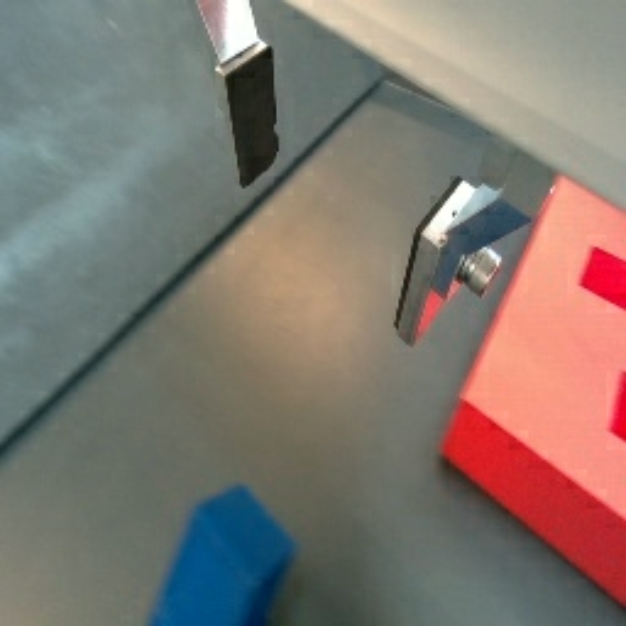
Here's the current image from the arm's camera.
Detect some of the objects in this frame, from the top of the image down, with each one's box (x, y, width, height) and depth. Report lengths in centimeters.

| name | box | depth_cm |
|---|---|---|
| red box | [443, 179, 183, 425] | 18.6 |
| blue block | [152, 487, 144, 139] | 12.4 |

